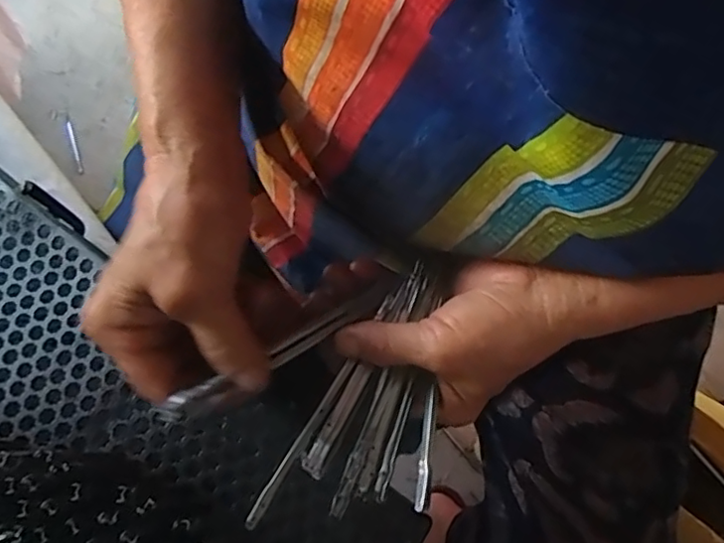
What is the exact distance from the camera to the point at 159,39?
27.4 cm

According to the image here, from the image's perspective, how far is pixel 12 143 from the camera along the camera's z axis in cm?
47.2

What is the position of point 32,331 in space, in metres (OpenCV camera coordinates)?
(-0.184, 0.033, 0.342)

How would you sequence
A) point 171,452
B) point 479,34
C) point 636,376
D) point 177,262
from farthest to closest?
point 636,376, point 171,452, point 177,262, point 479,34

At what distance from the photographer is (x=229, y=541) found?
0.304m

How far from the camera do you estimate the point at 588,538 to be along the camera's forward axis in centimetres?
39.0

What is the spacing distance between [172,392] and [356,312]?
100mm

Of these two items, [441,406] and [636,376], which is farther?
[636,376]

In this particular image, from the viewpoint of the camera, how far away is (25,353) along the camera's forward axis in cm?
33.7

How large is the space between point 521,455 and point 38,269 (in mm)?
342

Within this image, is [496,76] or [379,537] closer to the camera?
[496,76]

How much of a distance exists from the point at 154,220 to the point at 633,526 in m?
0.346

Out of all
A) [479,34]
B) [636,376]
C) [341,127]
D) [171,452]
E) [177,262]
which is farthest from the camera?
[636,376]

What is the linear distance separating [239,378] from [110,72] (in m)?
1.044

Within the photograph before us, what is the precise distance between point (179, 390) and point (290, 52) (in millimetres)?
159

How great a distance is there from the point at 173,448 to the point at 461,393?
0.153 m

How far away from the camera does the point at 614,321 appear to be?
28.6 centimetres

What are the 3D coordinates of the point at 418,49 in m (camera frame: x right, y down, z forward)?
(0.022, -0.085, 0.227)

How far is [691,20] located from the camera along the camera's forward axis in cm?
15.1

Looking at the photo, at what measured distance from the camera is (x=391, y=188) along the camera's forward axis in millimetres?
291

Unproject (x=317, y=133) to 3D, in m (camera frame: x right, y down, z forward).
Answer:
(-0.023, -0.071, 0.311)

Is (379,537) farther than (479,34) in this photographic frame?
Yes

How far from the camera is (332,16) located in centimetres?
23.5
